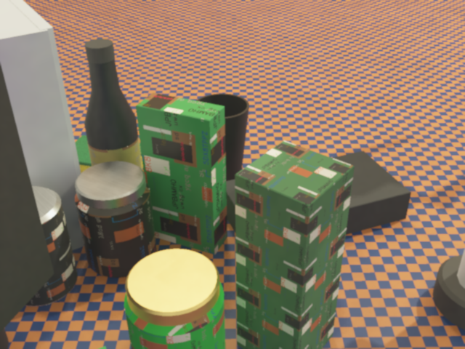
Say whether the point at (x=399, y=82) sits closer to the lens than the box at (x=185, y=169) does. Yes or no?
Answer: No
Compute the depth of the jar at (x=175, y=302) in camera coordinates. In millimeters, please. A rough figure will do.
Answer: 412
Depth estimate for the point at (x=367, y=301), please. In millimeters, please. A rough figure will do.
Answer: 590
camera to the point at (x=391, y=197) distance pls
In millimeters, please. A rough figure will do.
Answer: 677
